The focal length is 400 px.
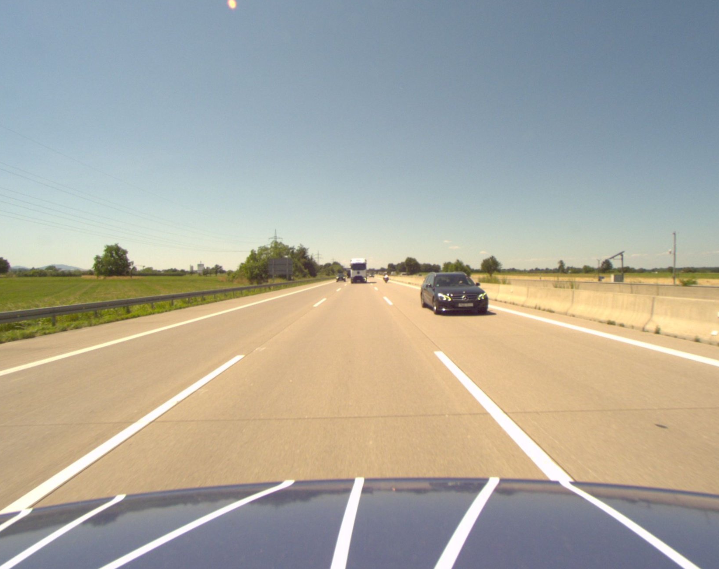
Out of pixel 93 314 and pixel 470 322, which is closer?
pixel 470 322

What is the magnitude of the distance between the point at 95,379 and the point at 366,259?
6220cm

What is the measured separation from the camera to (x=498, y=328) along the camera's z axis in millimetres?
11197

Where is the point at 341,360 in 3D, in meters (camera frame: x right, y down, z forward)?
(-0.35, 1.46, 7.64)

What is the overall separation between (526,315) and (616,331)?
400 cm

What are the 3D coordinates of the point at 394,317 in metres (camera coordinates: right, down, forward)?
(1.28, 1.19, 14.62)

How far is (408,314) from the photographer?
15.1 m

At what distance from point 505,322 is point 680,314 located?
4.52 m

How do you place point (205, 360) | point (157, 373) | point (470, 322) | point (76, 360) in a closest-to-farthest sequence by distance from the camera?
point (157, 373)
point (205, 360)
point (76, 360)
point (470, 322)

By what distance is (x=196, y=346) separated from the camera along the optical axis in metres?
9.64

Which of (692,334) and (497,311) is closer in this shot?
(692,334)

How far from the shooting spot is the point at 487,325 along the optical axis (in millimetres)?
11679

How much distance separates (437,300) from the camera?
17.0 m

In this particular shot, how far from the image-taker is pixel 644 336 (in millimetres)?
9189

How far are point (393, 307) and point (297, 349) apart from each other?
9808 millimetres

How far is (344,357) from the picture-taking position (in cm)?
786

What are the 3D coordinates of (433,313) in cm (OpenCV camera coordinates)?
(286, 112, 1547)

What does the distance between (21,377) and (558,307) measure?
47.1 ft

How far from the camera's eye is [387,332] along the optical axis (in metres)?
10.9

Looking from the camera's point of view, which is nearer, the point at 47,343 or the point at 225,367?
the point at 225,367

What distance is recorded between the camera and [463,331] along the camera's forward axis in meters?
10.9

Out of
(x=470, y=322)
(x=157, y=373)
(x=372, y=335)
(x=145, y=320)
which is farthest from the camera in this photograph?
(x=145, y=320)

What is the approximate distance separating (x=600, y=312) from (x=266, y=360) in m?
9.31
